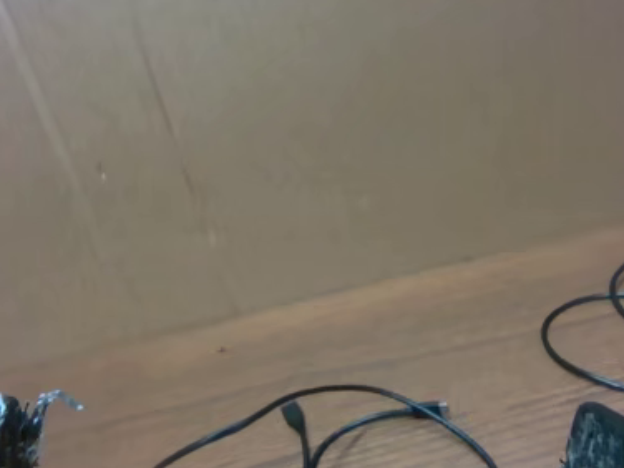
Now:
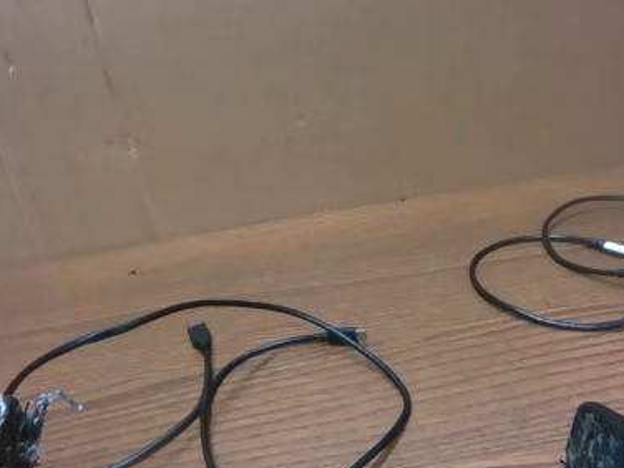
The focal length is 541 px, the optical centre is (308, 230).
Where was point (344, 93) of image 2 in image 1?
[402, 169]
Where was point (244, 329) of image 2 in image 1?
[333, 405]
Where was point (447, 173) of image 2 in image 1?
[508, 232]
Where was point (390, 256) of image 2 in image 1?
[462, 323]
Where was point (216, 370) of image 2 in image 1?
[313, 449]
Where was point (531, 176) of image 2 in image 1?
[593, 228]
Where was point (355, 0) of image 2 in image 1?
[406, 85]
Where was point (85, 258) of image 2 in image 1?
[175, 337]
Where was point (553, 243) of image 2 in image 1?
[622, 301]
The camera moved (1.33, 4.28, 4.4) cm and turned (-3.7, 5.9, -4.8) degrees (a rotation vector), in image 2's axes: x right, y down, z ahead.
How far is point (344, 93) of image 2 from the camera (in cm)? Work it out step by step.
In image 1: (402, 169)
Lens distortion: small
Without the rotation = (402, 169) rotated by (3.7, -5.9, 4.8) degrees = (352, 140)
Shift in y = 140 - 93 = 47 px
Pixels from centre = 140 - 230 = -90 px
Depth = (focal length * move down - pixels from centre * move ahead) / shift = (541 * 4.28 - (-90) * 4.4) / 47 = (2315.48 - (-396)) / 47 = 2711.48 / 47 = 57.7 cm
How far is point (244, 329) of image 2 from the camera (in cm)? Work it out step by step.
In image 1: (333, 405)
Lens distortion: small
Without the rotation = (333, 405) rotated by (3.7, -5.9, 4.8) degrees = (264, 367)
Shift in y = 367 - 329 = 38 px
Pixels from centre = 367 - 230 = 137 px
Depth = (focal length * move down - pixels from centre * move ahead) / shift = (541 * 4.28 - 137 * 4.4) / 38 = (2315.48 - 602.8) / 38 = 1712.68 / 38 = 45.1 cm
